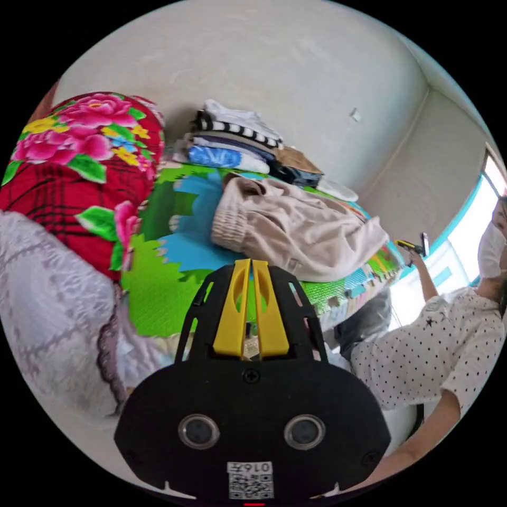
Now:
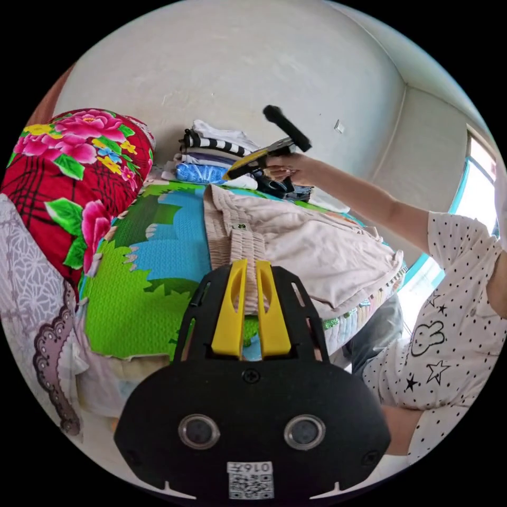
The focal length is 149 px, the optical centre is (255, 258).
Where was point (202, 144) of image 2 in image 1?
[215, 127]
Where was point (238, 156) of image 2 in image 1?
[251, 140]
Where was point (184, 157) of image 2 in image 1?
[196, 139]
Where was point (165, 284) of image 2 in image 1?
[196, 274]
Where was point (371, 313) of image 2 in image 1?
[361, 304]
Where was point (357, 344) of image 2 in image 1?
[346, 329]
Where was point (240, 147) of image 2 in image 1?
[254, 132]
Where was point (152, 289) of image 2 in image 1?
[185, 279]
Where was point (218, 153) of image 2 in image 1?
[231, 136]
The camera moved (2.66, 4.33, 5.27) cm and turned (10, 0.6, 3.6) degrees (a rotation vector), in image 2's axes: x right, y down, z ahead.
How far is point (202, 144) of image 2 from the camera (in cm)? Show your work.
Same point in image 1: (215, 127)
Lens distortion: too large to triangulate
Depth by eye ~ 50.5 cm
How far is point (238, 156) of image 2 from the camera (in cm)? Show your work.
Same point in image 1: (251, 140)
Lens distortion: too large to triangulate
Depth by eye ~ 64.1 cm
